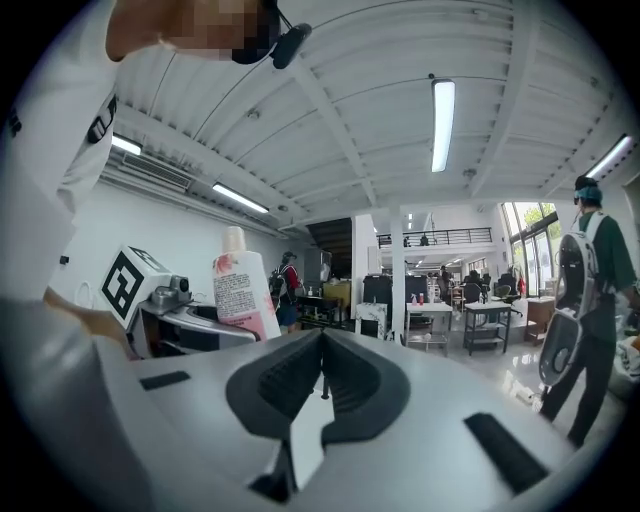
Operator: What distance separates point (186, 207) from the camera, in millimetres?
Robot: 2601 mm.
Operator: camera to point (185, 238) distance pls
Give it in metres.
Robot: 2.72 m.
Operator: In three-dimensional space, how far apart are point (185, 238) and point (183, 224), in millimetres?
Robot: 324 mm.
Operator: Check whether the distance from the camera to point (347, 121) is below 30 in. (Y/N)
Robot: N.
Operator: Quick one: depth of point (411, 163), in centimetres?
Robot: 193 cm.
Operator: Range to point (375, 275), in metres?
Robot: 3.14 m.
